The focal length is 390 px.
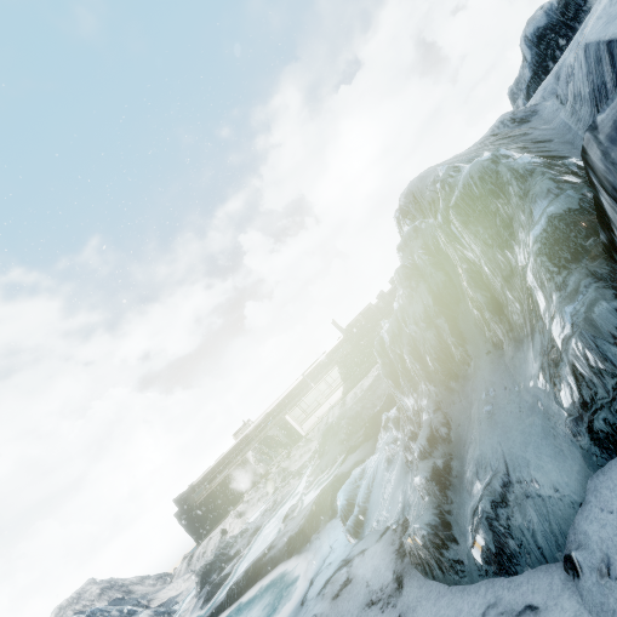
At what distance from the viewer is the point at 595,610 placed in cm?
326

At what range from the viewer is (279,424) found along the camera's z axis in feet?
124

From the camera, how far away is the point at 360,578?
22.9 feet

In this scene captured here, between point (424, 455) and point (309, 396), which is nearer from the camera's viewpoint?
point (424, 455)

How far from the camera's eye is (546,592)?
386cm

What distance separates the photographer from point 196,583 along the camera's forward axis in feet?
68.4

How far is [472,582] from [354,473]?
6.96m

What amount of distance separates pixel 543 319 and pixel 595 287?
74cm

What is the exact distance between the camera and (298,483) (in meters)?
24.7

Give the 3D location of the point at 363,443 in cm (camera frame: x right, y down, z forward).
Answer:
(227, 559, 1558)

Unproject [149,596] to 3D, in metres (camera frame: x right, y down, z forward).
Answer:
(-11.85, 21.70, 28.22)

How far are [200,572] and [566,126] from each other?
2551cm

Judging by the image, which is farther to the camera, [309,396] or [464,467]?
[309,396]

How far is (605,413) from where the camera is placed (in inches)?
144

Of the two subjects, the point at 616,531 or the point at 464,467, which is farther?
the point at 464,467

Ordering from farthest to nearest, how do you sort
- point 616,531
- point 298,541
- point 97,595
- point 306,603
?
point 97,595 → point 298,541 → point 306,603 → point 616,531

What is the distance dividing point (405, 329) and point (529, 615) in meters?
4.55

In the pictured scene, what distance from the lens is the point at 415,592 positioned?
564 centimetres

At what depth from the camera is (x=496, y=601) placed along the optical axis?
4301 mm

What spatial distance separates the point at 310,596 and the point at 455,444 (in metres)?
5.57

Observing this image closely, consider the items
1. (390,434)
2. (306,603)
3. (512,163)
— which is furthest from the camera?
(390,434)

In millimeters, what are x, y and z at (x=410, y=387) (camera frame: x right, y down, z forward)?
(1910, 1490, 7082)

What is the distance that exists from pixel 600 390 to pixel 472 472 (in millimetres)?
2155
